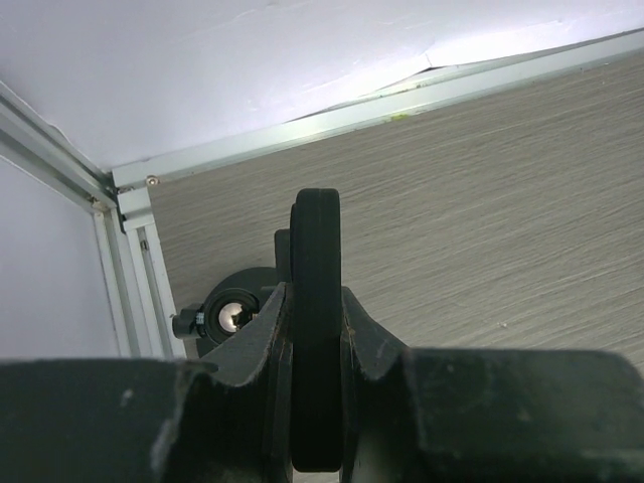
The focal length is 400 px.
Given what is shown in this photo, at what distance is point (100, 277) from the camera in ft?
1.23

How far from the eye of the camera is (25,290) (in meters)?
0.26

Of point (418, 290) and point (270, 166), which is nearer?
point (418, 290)

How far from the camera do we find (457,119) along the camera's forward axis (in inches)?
16.38

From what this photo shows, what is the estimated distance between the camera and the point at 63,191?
0.35 metres

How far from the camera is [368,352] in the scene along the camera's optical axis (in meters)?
0.08

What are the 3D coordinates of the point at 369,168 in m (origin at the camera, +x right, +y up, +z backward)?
(0.047, 0.075, -0.397)

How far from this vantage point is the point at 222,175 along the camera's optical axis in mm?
387

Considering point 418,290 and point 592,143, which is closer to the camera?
point 418,290

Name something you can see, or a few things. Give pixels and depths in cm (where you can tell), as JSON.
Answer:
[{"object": "stand", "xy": [233, 314]}, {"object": "aluminium frame rail", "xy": [126, 272], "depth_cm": 38.3}, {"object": "phone", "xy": [317, 231], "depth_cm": 11.2}]

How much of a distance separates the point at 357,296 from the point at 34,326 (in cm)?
24.6

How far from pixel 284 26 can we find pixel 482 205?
24.6 cm

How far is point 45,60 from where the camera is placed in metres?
0.27

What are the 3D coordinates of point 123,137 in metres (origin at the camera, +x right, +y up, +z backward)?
(-0.188, 0.100, -0.368)

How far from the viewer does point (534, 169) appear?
40.6cm

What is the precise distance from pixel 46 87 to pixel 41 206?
9.2cm

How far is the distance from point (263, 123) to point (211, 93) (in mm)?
73

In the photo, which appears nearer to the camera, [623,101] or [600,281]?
[600,281]
